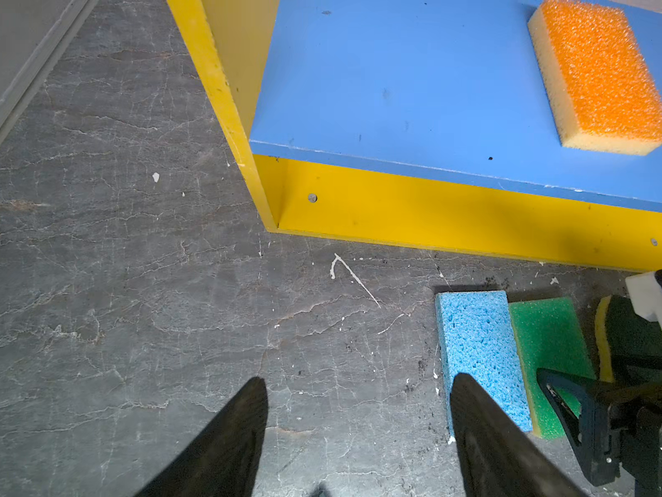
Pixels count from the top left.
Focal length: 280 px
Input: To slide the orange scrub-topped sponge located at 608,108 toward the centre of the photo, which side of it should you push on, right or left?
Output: Right
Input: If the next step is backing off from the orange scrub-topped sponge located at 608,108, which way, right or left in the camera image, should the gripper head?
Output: Left
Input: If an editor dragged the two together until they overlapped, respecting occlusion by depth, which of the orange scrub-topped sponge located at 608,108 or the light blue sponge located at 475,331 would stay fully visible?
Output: The orange scrub-topped sponge
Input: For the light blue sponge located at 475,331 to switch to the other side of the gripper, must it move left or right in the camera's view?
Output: Left
